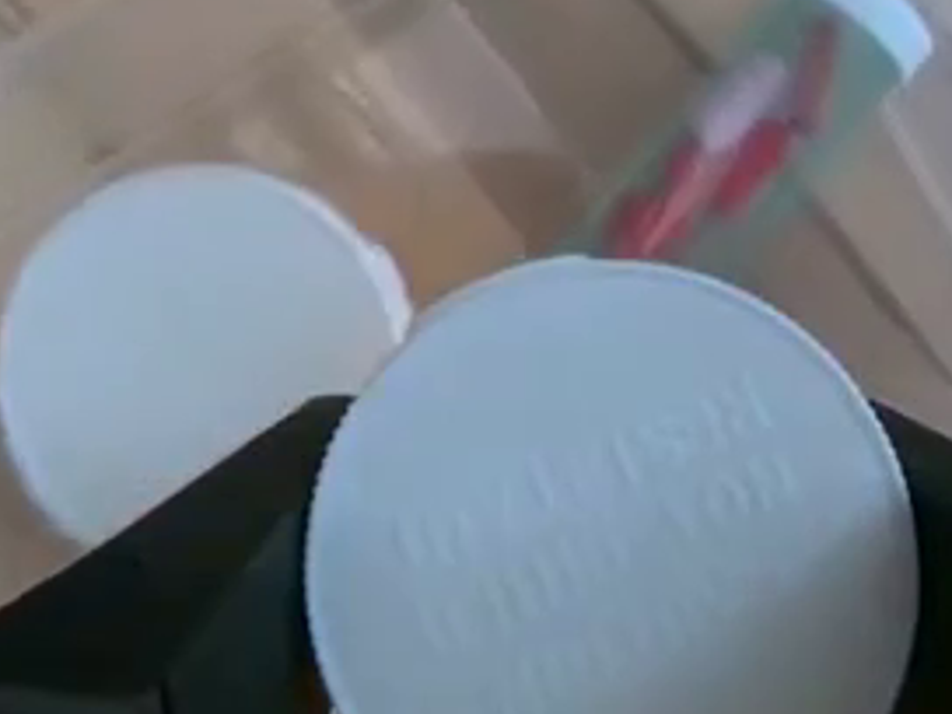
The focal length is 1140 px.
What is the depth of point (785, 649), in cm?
7.8
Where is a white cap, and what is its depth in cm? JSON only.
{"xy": [614, 558], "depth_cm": 7.9}
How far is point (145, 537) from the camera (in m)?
0.075
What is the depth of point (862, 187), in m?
0.192
